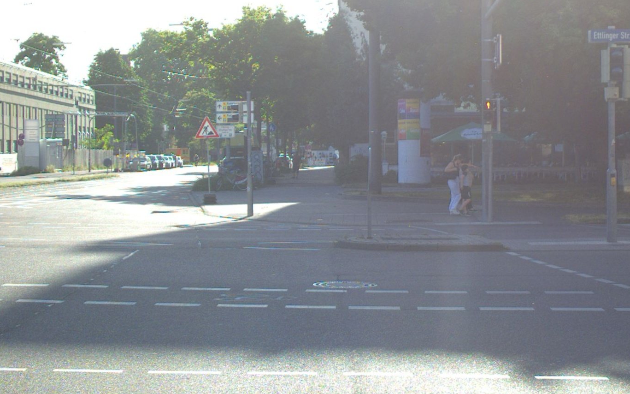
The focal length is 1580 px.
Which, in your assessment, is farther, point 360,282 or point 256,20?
point 256,20

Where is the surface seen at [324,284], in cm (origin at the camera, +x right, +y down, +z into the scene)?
(11, 105, 1918)

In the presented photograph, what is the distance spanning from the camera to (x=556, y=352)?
1310cm

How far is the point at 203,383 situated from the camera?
36.2ft

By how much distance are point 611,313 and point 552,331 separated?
1865 millimetres

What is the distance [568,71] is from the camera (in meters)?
46.7

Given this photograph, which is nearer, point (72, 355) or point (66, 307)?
point (72, 355)

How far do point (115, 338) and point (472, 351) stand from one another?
3.07m

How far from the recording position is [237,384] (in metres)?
11.0

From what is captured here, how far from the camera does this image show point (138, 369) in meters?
11.7

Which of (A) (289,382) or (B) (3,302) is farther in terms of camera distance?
(B) (3,302)

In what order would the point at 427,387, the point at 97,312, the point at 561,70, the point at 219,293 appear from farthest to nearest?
1. the point at 561,70
2. the point at 219,293
3. the point at 97,312
4. the point at 427,387

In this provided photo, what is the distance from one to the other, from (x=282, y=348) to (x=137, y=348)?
1.18m

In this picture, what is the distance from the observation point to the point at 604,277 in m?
19.9

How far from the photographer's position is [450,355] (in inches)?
504

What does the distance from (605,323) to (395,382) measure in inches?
188

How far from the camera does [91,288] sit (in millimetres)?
18048

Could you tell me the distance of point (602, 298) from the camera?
57.8 ft

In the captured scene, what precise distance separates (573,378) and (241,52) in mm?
65788

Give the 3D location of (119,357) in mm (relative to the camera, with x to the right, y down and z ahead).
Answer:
(-1528, 1247, 12388)

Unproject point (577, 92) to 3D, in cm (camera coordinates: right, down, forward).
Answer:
(791, -314, 4735)

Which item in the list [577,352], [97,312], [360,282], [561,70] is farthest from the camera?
[561,70]

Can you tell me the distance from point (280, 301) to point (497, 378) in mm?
5747
